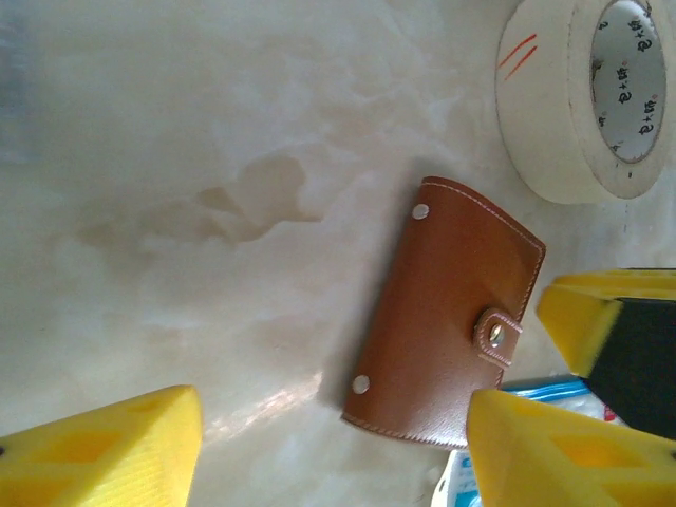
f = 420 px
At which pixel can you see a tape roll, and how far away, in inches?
x=560, y=106, 7 in

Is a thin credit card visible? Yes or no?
no

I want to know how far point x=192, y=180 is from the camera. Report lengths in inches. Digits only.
5

